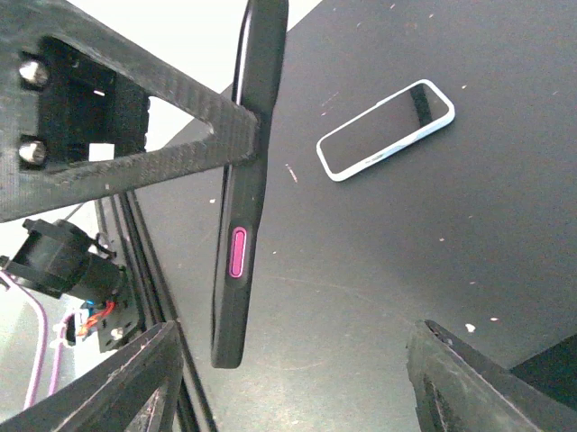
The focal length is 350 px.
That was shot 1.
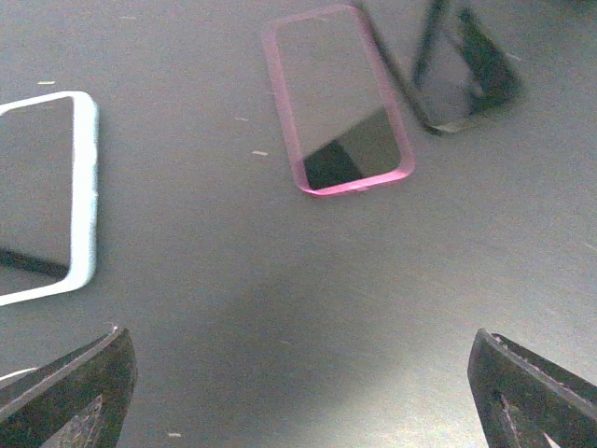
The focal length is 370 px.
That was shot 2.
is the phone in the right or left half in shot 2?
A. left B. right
A.
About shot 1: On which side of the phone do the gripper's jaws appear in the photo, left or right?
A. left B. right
A.
